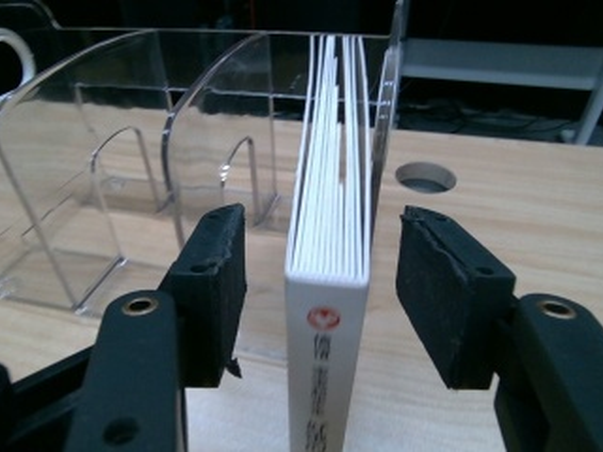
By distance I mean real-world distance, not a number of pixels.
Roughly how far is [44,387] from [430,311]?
0.240ft

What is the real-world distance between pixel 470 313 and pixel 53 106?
0.206 metres

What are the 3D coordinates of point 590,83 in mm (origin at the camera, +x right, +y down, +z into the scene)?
(1059, -522, 1522)

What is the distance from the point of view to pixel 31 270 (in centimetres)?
26.5

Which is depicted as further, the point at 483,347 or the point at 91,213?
the point at 91,213

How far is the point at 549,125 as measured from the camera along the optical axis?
71.86 inches

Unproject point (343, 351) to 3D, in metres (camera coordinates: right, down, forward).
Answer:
(0.009, 0.027, 0.088)

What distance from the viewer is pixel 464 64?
62.16 inches

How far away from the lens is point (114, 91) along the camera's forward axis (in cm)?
23.8

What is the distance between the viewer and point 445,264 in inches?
3.19

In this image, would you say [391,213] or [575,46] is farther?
[575,46]

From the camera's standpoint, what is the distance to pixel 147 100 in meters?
0.270

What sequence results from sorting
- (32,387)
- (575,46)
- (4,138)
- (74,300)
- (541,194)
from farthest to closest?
(575,46)
(541,194)
(74,300)
(4,138)
(32,387)

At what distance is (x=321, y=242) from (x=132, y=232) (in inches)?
9.84

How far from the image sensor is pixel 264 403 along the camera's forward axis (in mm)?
195

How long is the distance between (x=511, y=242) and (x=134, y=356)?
280 millimetres

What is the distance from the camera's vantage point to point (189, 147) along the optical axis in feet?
0.560
